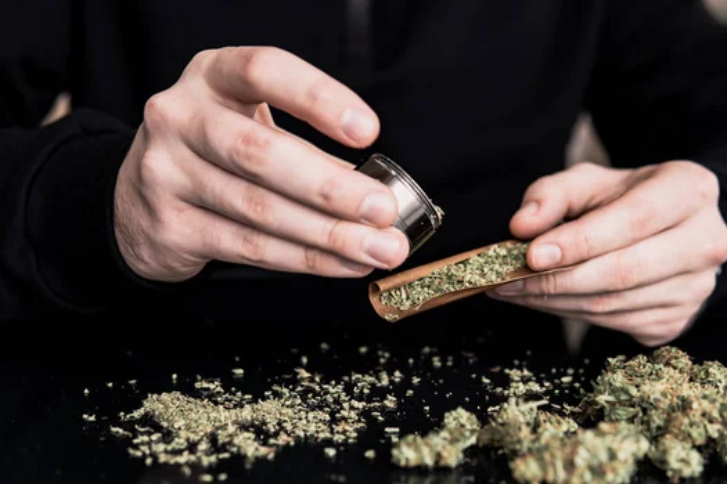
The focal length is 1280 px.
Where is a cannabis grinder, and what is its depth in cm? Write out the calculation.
Pixel: (407, 201)
Opposite edges: (374, 154), (429, 237)
Size in pixels = sqrt((429 - 374)^2 + (237 - 154)^2) = 100 px
Physical size ≈ 4.0 cm
Distance from the camera = focal length * physical size / size in pixels = 1280 * 4.0 / 100 = 51.2 cm
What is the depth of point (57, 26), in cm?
71.4
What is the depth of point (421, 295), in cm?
55.9
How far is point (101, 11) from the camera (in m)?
0.72
